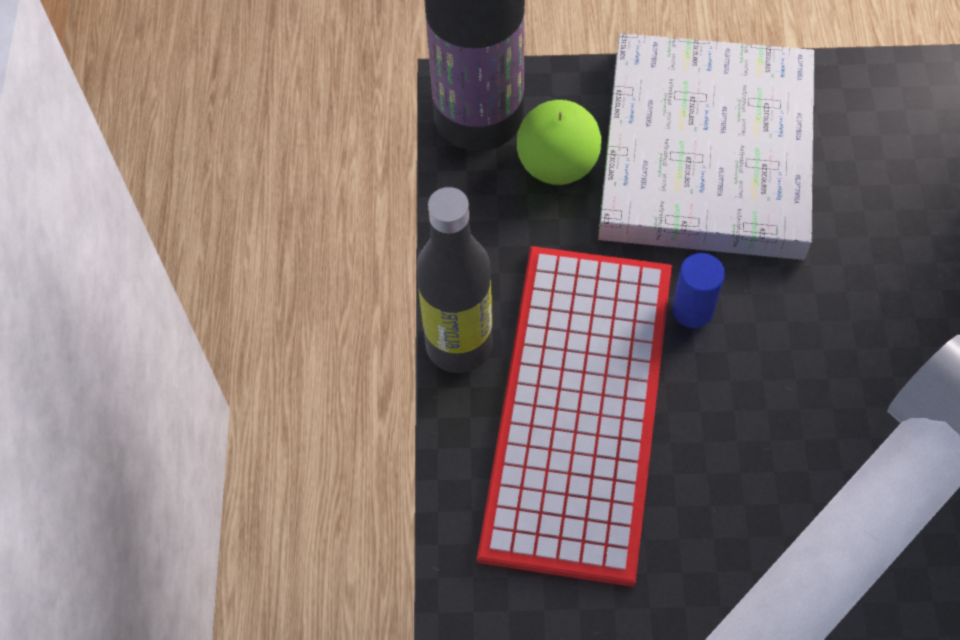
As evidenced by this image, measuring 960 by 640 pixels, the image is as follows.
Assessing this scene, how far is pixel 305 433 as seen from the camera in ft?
6.944

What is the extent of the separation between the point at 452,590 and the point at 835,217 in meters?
0.503

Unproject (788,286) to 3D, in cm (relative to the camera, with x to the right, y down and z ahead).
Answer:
(28.2, -3.1, 121.7)

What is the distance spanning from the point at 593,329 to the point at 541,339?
0.155 ft

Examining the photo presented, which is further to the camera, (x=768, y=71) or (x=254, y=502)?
(x=254, y=502)

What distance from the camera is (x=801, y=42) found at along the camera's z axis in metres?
2.457

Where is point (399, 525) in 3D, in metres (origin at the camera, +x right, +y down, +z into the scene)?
(-0.123, 0.315, 2.043)

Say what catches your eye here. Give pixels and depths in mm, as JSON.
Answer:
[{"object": "cylinder", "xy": [697, 290], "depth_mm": 1139}, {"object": "keyboard", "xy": [578, 418], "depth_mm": 1146}]

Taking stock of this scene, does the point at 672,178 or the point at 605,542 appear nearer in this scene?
the point at 605,542

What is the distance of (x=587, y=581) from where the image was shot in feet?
3.588

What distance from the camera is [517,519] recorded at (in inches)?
43.50

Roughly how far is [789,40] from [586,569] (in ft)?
5.336

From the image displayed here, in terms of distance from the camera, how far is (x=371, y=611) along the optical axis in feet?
6.502

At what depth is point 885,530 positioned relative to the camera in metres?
0.647

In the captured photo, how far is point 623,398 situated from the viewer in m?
1.154

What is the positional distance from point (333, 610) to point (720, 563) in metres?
1.005

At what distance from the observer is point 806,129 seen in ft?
4.126

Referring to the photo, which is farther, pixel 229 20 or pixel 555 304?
pixel 229 20
